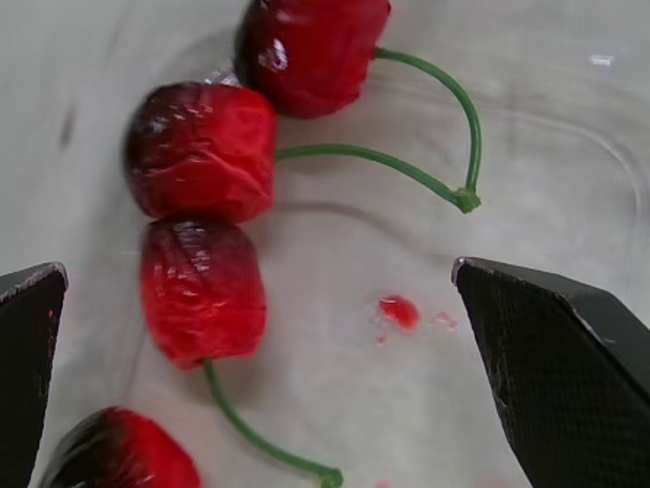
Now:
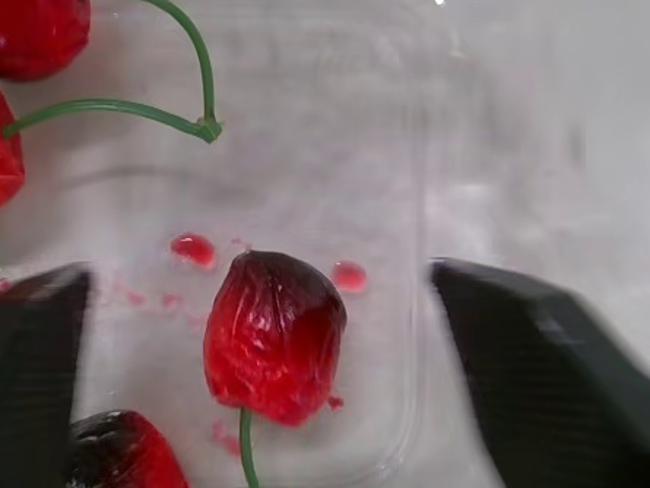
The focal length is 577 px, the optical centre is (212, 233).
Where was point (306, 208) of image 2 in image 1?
hidden
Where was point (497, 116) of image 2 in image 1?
out of view
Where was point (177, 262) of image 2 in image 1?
[380, 318]
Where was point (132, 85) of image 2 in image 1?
[379, 145]
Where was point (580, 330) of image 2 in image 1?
on the gripper
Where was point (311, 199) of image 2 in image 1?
hidden
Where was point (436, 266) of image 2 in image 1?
on the gripper
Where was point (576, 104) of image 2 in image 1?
out of view
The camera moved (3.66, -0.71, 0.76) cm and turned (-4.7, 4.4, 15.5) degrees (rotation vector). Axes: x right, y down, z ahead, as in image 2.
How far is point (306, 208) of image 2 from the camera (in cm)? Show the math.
Match in image 1: hidden, so can't triangulate
Depth by eye ≈ 12.2 cm
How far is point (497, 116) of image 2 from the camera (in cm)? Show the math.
Match in image 1: out of view, so can't triangulate
Depth by eye ≈ 12.2 cm
